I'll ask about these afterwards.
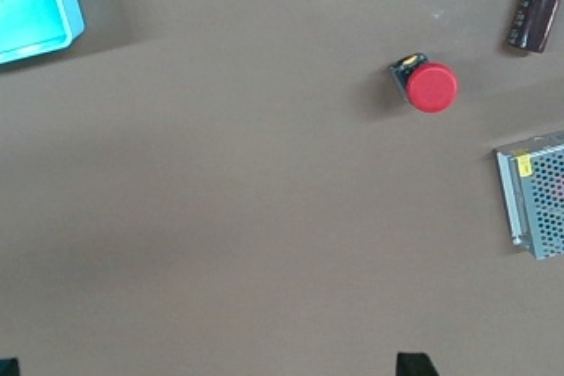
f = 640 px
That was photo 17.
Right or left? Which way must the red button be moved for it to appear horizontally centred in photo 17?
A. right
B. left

B.

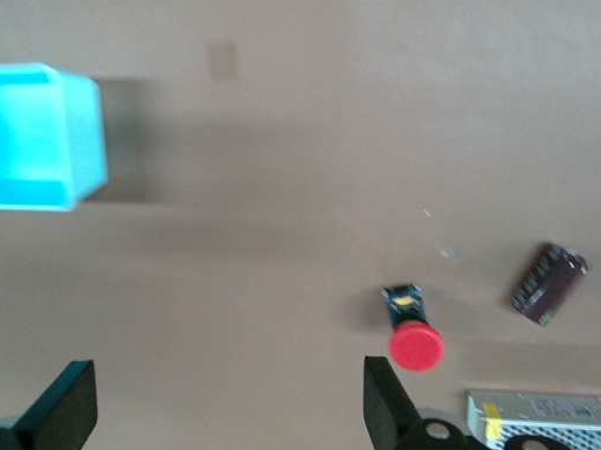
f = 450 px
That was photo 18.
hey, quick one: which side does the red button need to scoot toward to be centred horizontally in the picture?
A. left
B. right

A.

